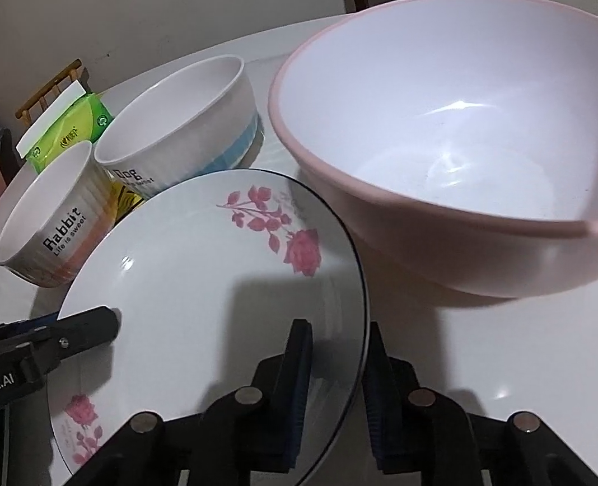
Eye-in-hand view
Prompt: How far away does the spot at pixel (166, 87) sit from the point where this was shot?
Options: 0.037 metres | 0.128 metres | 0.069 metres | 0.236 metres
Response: 0.236 metres

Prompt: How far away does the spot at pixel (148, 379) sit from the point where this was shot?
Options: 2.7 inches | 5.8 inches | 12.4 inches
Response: 5.8 inches

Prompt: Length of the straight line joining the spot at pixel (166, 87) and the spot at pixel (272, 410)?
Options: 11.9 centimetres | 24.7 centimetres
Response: 24.7 centimetres

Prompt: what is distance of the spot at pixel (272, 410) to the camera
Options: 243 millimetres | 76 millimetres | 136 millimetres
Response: 76 millimetres

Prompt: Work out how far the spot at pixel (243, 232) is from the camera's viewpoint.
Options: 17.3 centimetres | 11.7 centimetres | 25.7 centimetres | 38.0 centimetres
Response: 17.3 centimetres

